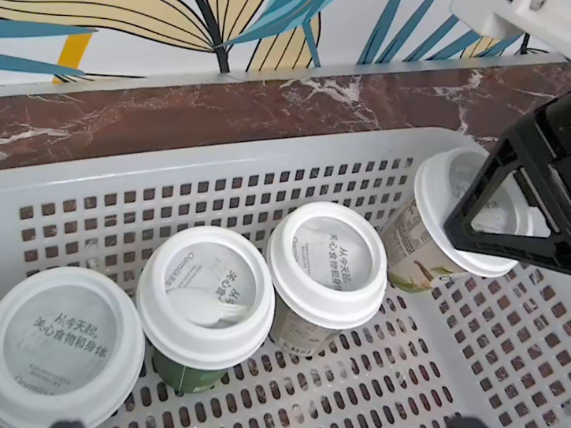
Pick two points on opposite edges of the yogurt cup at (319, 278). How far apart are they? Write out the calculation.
Physical span ≈ 6.5 cm
Edges: (274, 281), (385, 275)
Span in the image = √((385 − 274)² + (281 − 275)²) = 111 px
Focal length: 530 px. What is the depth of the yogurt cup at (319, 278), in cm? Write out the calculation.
Depth = focal length × physical span / span in the image = 530 × 6.5 / 111 = 31.0 cm
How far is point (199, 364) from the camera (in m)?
0.254
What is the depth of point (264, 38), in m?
0.546
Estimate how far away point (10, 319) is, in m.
0.241
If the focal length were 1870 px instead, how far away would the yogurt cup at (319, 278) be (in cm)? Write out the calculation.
Depth = focal length × physical span / span in the image = 1870 × 6.5 / 111 = 109.5 cm
